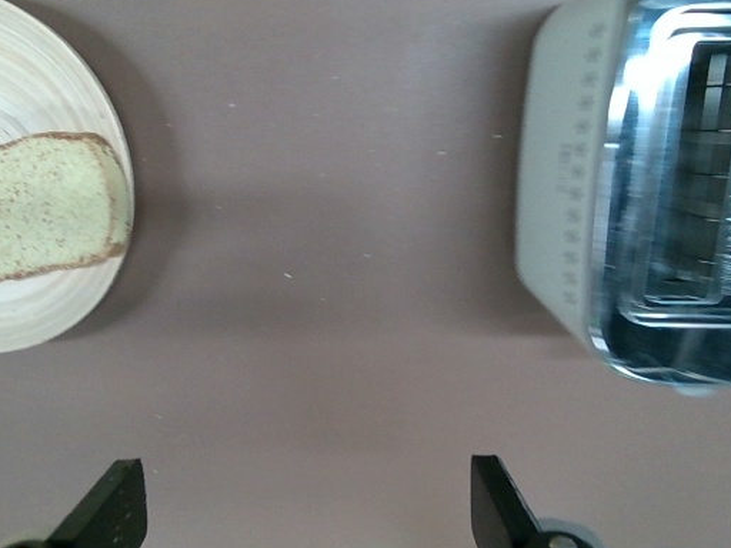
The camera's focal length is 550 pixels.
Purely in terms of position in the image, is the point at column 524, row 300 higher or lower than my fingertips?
higher
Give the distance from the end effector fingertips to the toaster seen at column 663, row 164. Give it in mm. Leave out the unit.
249
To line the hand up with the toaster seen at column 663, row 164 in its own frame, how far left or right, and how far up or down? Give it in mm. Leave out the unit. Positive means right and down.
(182, -98)
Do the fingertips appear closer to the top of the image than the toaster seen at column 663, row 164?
no
